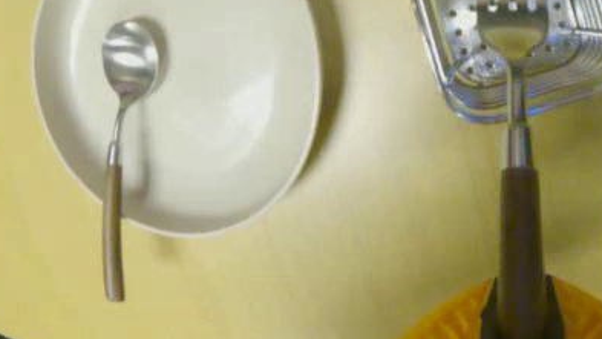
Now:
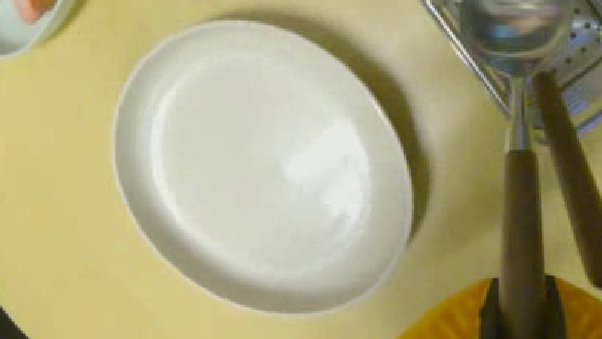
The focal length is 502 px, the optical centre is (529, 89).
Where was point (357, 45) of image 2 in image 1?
out of view
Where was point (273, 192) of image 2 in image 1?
[170, 91]
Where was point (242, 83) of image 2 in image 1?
out of view
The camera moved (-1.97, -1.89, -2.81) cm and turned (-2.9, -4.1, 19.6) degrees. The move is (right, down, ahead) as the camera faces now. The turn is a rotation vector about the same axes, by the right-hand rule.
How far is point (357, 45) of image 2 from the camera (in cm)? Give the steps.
Match in image 1: out of view, so can't triangulate
Estimated depth ≈ 28.7 cm
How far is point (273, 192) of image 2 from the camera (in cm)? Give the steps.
Match in image 1: (170, 91)
Lens distortion: too large to triangulate
Estimated depth ≈ 28.5 cm
